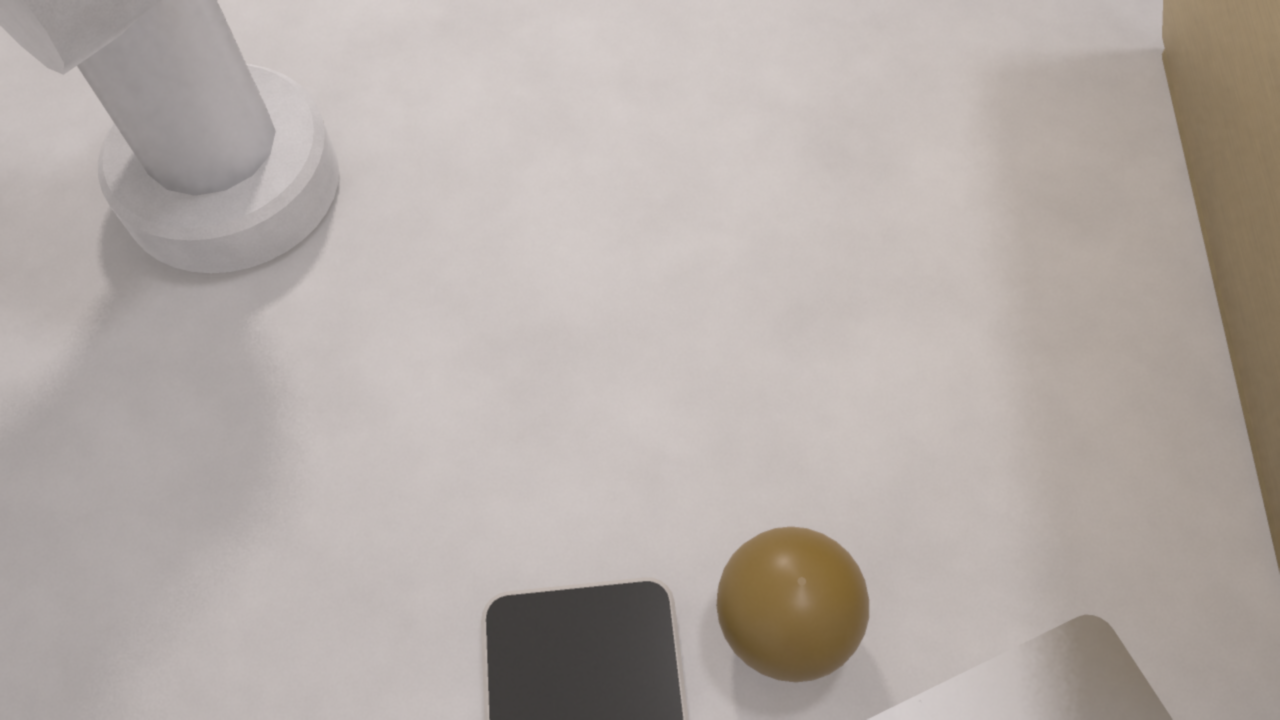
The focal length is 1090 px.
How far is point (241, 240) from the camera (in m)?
0.49
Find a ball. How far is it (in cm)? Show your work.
Position in the image: (793, 604)
Endpoints: (738, 549), (848, 659)
Apparent size = sqrt((848 - 738)^2 + (659 - 549)^2) = 156 px
Real size: about 5.5 cm
Depth = focal length * real size / apparent size = 1090 * 5.5 / 156 = 38.4 cm
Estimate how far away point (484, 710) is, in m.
0.41
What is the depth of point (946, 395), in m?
0.48
